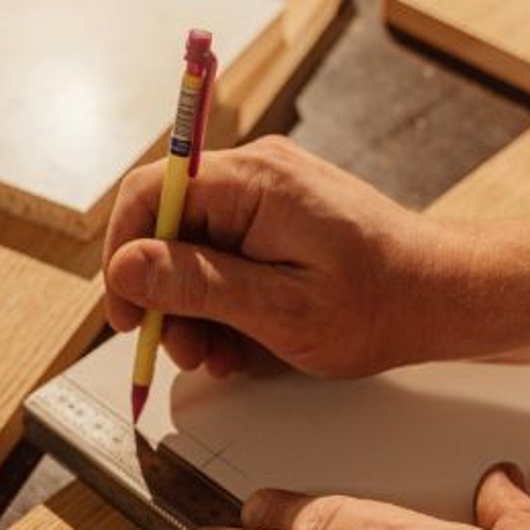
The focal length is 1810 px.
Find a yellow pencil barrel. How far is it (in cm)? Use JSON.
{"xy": [170, 215], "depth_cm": 63.8}
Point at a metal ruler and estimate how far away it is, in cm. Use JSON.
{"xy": [125, 465], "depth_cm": 66.2}
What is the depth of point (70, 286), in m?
0.746
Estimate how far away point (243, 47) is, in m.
0.806
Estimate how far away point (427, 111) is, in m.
0.853
